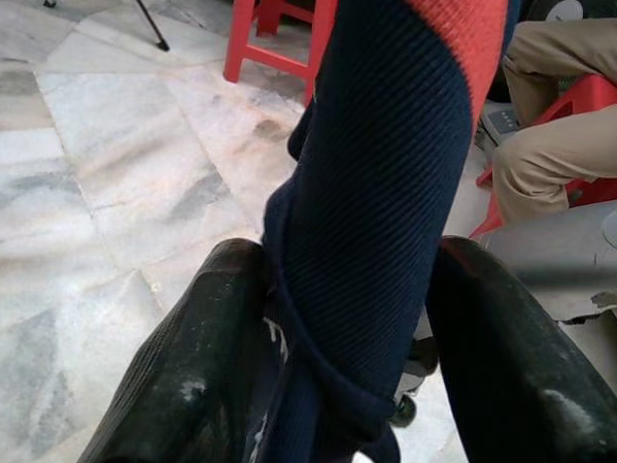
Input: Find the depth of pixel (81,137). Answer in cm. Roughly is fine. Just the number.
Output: 106
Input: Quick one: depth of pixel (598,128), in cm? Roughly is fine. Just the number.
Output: 83
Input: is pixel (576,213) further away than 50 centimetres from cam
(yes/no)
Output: no
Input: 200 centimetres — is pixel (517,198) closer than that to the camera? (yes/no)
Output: yes
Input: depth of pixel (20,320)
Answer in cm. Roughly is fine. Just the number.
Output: 79
